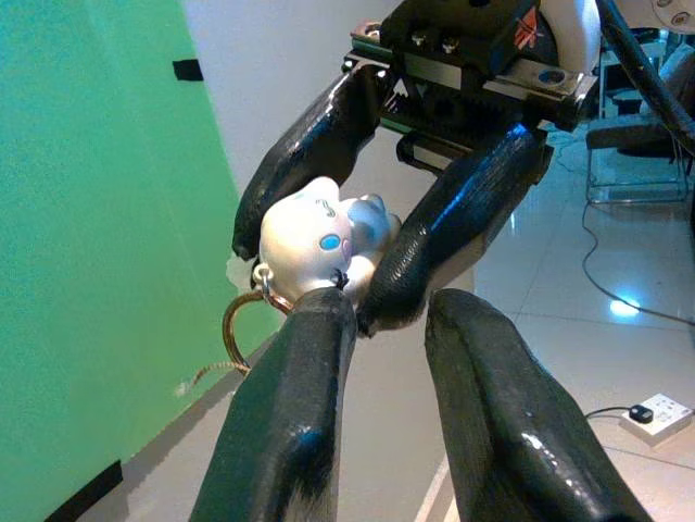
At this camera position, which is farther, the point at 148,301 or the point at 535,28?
the point at 148,301

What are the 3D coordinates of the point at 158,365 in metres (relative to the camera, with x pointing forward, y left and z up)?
(0.355, 0.156, -0.085)

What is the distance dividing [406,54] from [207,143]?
29.5 centimetres

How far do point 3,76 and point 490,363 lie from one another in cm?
32.6

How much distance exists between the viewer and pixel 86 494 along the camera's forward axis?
309 millimetres

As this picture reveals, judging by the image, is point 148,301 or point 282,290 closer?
point 282,290

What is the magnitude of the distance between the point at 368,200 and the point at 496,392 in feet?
0.26

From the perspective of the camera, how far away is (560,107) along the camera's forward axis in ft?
0.39

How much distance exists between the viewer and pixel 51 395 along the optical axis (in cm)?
29.0

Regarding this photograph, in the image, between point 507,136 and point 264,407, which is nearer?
point 264,407

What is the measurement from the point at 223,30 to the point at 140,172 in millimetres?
167

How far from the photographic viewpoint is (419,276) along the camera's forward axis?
10.9 cm

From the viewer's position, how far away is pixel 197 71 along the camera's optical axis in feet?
1.23

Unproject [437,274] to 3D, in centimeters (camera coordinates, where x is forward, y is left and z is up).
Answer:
(11.2, -2.1, -0.4)

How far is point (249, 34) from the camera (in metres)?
0.43

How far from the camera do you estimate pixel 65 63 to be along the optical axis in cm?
29.0

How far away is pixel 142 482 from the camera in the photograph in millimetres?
355

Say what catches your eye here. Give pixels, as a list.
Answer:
- gold ring (242, 327)
